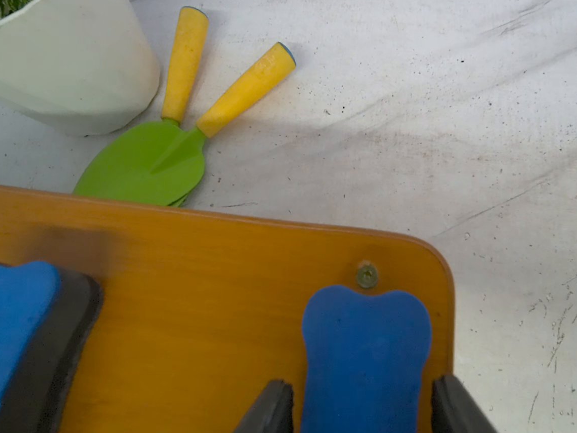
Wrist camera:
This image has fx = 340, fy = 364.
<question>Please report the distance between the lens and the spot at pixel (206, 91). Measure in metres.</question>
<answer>Roughly 0.346 m</answer>
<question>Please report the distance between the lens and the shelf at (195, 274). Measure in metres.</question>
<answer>Roughly 0.132 m</answer>
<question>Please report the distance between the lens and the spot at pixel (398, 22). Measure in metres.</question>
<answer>Roughly 0.327 m</answer>
